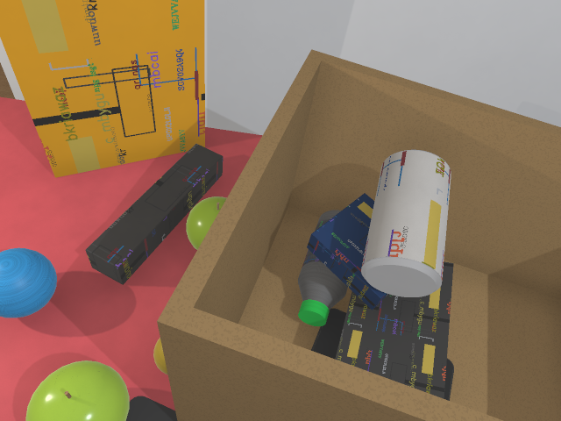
From the lens, the can at x=408, y=225 is about 13.7in away.
The segment joining the can at x=408, y=225 and the surface at x=29, y=86 has a length of 15.9in.
The z-distance from the camera to the box at x=154, y=215 is 19.5in.
Comparing how far the surface at x=365, y=410 and the ball at x=16, y=282 are from the camera, the nearer is the surface at x=365, y=410.
Between the surface at x=365, y=126 and the surface at x=550, y=42, the lens is nearest to the surface at x=365, y=126.
Of the surface at x=109, y=107 and the surface at x=271, y=93, the more remote from the camera is the surface at x=271, y=93.
Taking depth into account, the box at x=154, y=215 and the surface at x=306, y=121 are 7.9in apart.
The distance from the camera to the surface at x=306, y=121 is 17.7in.
